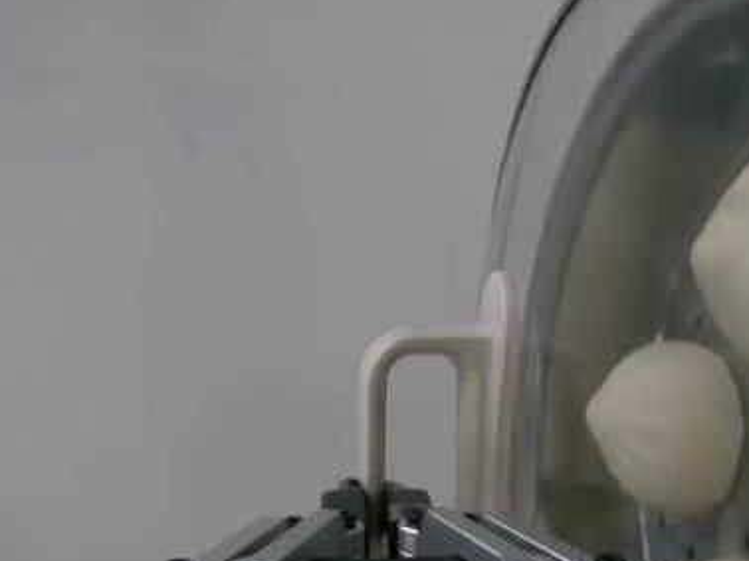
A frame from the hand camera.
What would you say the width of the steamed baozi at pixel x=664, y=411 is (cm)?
Just about 6.1 cm.

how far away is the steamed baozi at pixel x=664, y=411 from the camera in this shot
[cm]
Its depth is about 27.2 cm.

